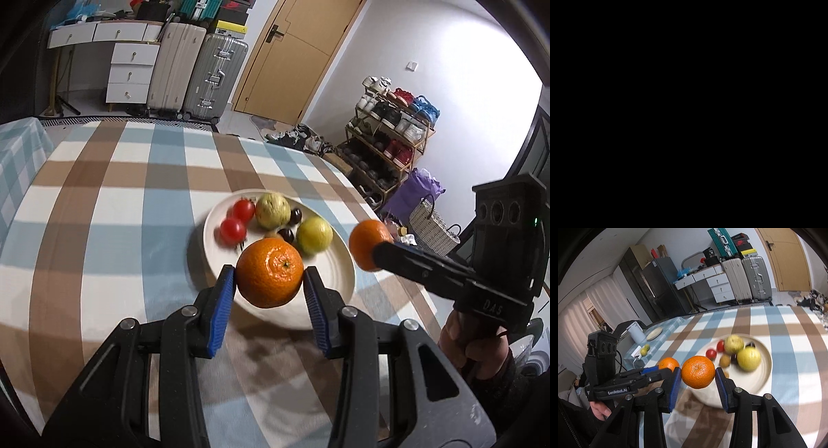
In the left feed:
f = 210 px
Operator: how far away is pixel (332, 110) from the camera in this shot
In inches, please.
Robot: 96.5 in.
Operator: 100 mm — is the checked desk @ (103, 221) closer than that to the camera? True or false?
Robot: False.
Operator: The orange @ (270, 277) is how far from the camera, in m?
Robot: 0.118 m.
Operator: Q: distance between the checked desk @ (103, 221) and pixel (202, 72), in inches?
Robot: 69.5 in.
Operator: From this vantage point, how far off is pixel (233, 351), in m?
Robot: 0.180 m.
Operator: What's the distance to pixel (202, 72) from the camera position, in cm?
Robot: 143.6 cm.
